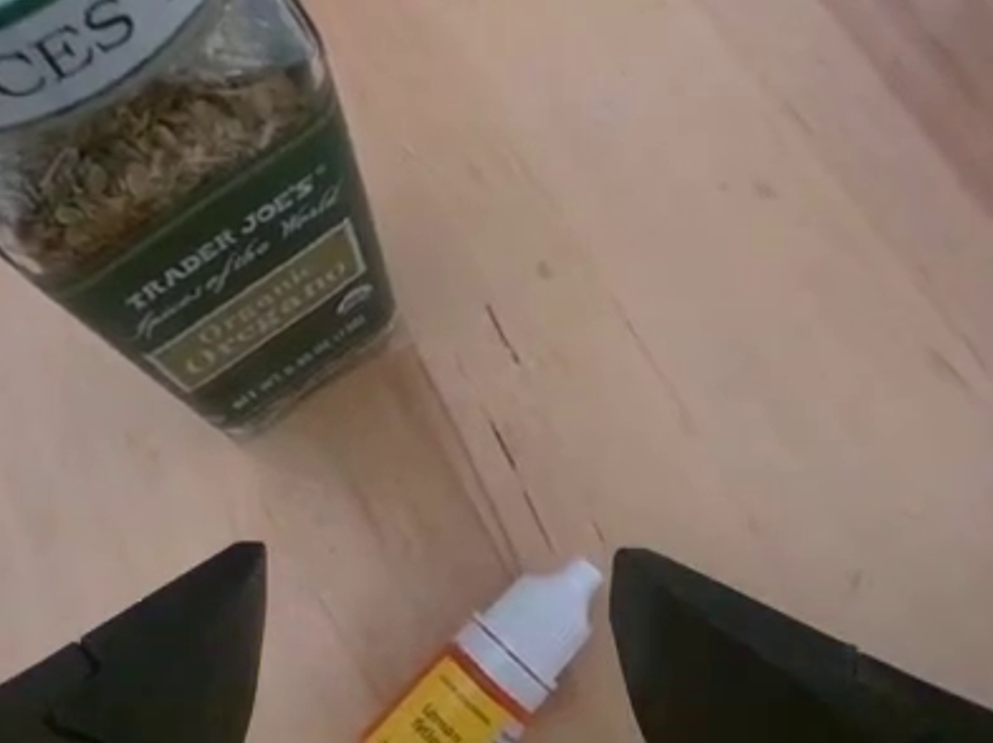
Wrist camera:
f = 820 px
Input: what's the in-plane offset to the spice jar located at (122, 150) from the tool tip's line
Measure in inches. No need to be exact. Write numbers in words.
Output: Left by one inch, up by two inches
